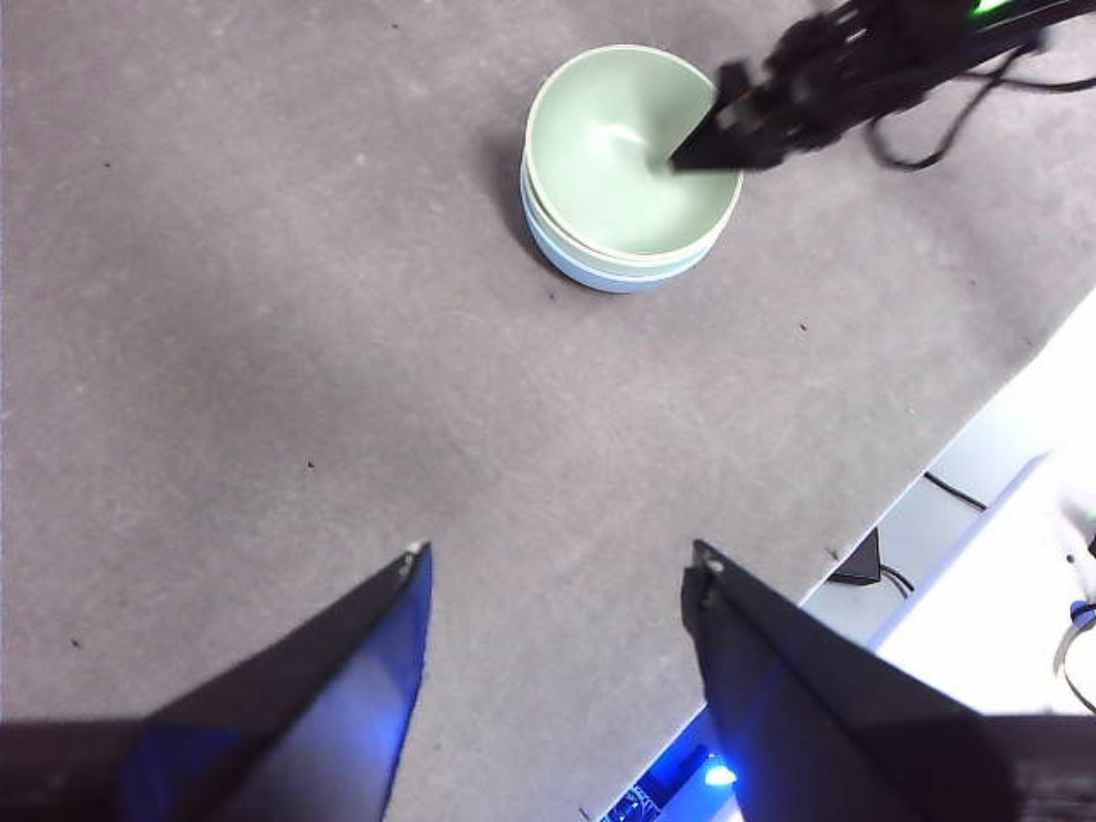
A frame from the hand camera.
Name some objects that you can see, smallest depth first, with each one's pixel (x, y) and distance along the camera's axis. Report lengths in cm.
light blue bowl: [564, 261], 50.9 cm
light green bowl: [603, 131], 55.3 cm

